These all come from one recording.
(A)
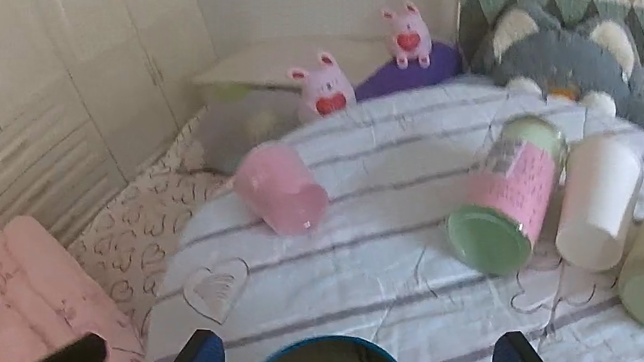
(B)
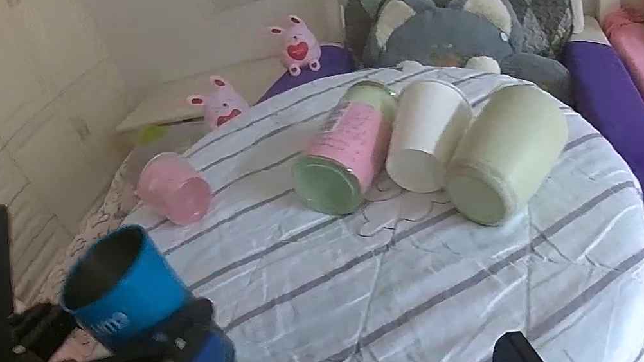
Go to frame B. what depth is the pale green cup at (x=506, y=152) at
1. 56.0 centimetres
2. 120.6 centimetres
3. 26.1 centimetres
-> 3
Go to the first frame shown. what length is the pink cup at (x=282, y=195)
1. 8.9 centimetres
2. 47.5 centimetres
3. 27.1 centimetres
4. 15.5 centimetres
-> 1
